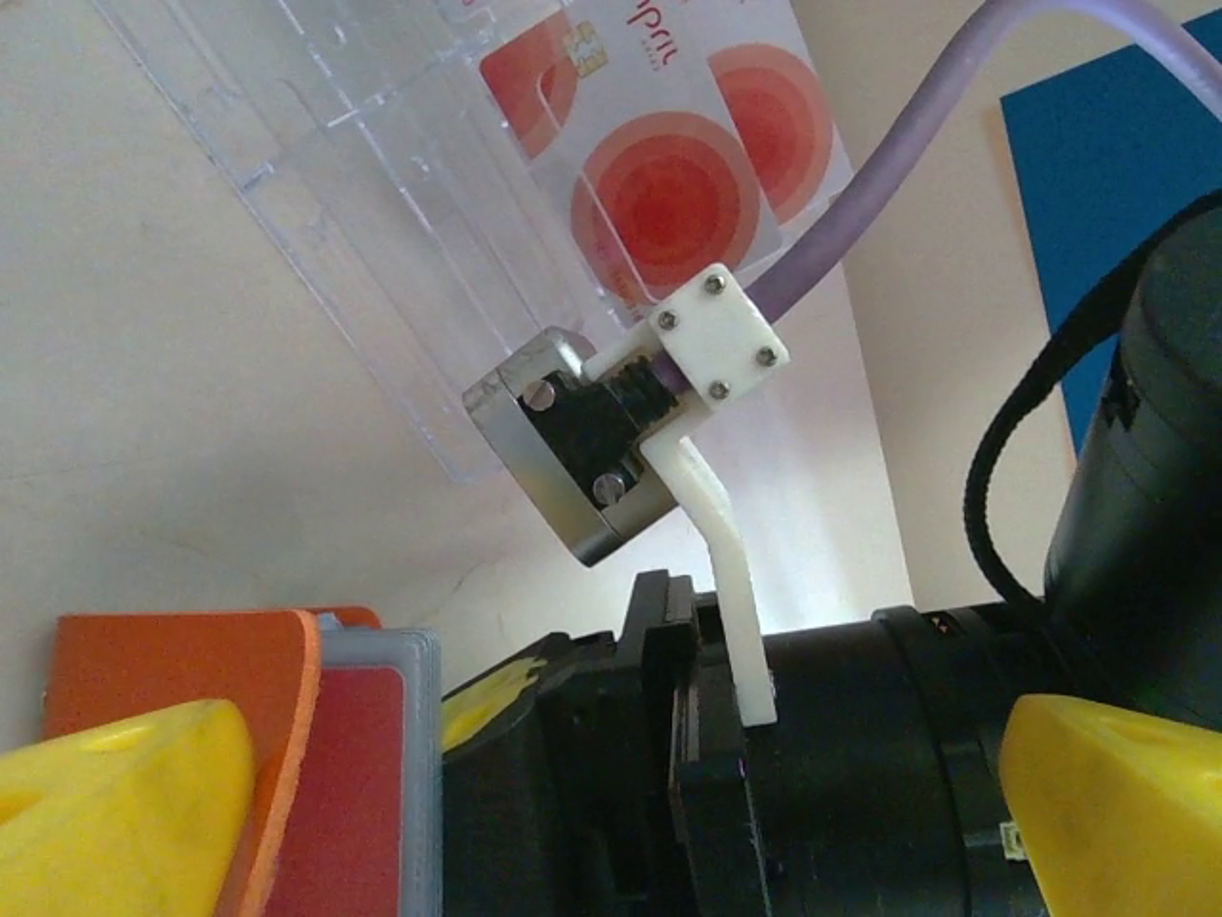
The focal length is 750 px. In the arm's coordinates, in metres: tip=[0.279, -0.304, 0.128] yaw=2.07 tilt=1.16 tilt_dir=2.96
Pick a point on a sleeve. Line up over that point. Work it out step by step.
Sleeve: pixel (354, 774)
Going straight down, the gripper lands at: (184, 737)
Offset right in the picture ≈ -0.009 m (measured in the arm's xy plane; from this camera angle, the point appears right of the landing spot)
Offset up in the picture ≈ -0.006 m
Picture right, in the arm's axes = (cos(yaw), sin(yaw)) = (cos(2.07), sin(2.07)) = (-0.479, 0.878)
Picture up, in the arm's axes = (-sin(yaw), cos(yaw)) = (-0.878, -0.479)
Move = offset right × picture right + offset up × picture up = -0.009 × (-0.479, 0.878) + (-0.006) × (-0.878, -0.479) = (0.010, -0.005) m
New position = tip + move = (0.279, -0.304) + (0.010, -0.005) = (0.289, -0.309) m
Distance to move = √(0.010² + (-0.005)²) = 0.011 m
Lined up before the move (within 0.02 m)? 0.011 < 0.02, so yes
